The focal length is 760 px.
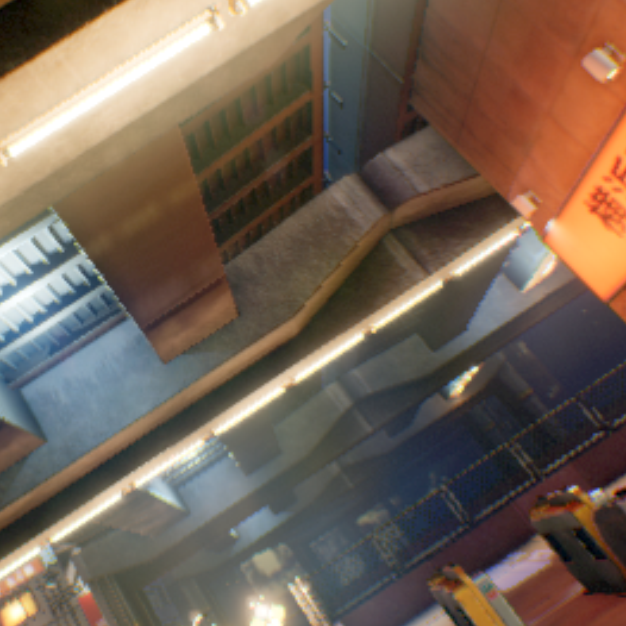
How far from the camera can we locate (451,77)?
15.2 meters

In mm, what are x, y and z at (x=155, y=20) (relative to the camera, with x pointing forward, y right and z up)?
(6143, -1338, 2485)

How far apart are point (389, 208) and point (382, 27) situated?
4.61m

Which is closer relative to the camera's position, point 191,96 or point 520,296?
point 191,96

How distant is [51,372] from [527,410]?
54647 mm

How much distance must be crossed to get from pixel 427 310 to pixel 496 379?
3266 centimetres

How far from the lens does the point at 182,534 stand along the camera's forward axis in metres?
37.7

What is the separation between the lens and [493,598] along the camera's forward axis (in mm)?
9934

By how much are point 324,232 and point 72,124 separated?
1248cm

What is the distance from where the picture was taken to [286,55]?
13.3 meters

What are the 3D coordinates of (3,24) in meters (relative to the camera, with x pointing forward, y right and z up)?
(5.68, -2.52, 2.36)

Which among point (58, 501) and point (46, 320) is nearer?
point (46, 320)

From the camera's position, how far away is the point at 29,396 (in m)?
17.5

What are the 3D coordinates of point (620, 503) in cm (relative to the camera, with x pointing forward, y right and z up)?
(862, 290, -184)

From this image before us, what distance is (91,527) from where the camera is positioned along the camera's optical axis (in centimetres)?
3600

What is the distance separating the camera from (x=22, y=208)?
8.08 meters

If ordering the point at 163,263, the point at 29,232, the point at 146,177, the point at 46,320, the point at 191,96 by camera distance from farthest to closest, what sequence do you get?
the point at 46,320 > the point at 163,263 > the point at 29,232 > the point at 146,177 > the point at 191,96

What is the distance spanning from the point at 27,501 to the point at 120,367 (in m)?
3.83

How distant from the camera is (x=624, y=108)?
11648 millimetres

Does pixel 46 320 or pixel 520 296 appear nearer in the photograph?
pixel 46 320

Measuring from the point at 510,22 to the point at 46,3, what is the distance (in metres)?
8.95

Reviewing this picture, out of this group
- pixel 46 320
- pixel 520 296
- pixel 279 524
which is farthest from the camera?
pixel 279 524

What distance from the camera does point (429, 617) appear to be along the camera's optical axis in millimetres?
19057
